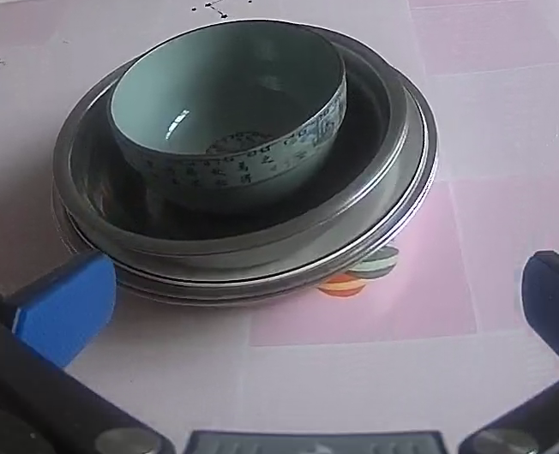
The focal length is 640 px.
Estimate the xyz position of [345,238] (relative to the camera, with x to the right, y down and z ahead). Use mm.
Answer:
(27, 5, 263)

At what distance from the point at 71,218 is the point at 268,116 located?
122 millimetres

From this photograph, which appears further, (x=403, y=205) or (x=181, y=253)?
(x=403, y=205)

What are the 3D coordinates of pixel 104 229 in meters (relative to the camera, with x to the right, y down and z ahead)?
(-0.073, 0.003, 0.263)

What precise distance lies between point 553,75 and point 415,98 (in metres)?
0.130

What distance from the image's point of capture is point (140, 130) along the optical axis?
316mm

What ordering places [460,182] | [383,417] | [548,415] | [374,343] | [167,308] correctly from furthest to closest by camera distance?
[460,182] > [167,308] > [374,343] > [383,417] > [548,415]

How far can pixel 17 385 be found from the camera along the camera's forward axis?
7.2cm

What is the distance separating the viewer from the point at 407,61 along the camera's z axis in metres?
0.423

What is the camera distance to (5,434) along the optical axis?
0.196ft

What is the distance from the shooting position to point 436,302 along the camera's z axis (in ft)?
0.927

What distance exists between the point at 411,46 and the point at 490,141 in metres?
0.118

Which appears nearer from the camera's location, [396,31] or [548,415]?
[548,415]

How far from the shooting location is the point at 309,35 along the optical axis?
317 mm

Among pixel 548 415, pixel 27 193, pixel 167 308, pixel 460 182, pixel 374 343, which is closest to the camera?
pixel 548 415

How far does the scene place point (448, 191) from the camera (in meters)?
0.329

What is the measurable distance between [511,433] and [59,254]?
0.310 m

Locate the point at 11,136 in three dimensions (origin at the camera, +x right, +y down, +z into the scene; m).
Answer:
(-0.189, -0.058, 0.423)

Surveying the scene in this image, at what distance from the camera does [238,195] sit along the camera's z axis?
28.0 cm

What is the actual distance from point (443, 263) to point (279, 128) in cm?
11.6

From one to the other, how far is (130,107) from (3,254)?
0.116 metres

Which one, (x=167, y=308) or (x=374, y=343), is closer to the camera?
(x=374, y=343)

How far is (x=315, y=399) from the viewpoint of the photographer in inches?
10.18
